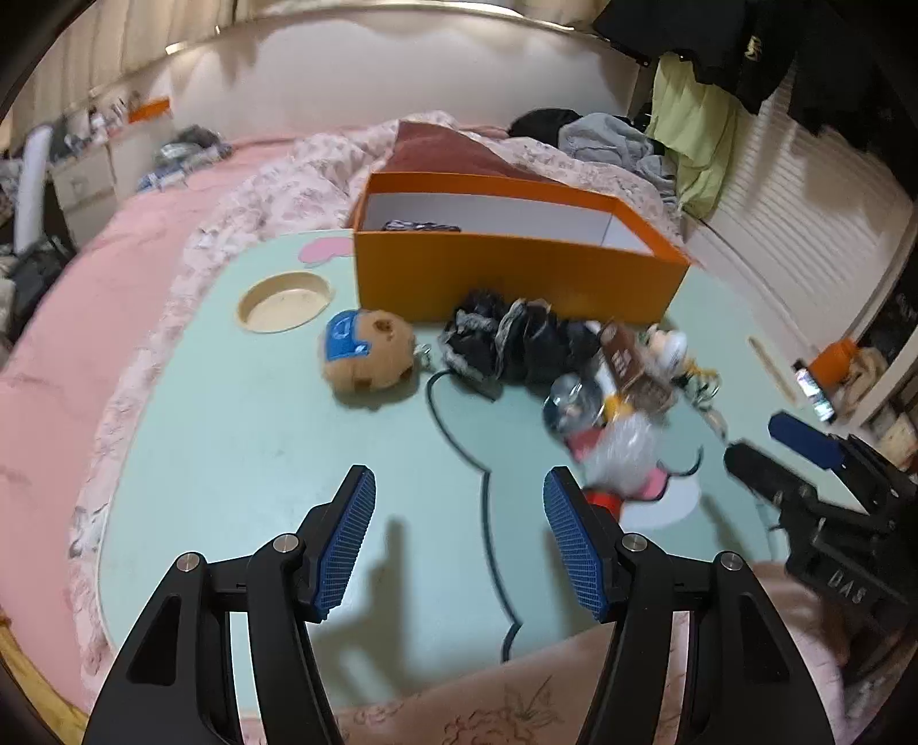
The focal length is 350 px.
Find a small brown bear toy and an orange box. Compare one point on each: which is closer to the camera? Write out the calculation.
Small brown bear toy: at (365, 348), depth ~ 17.1 cm
Orange box: at (568, 247), depth ~ 19.3 cm
Comparison: 17.1 < 19.3
Answer: small brown bear toy
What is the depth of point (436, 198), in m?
0.274
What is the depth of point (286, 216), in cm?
46.1
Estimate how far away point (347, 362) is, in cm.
16.8
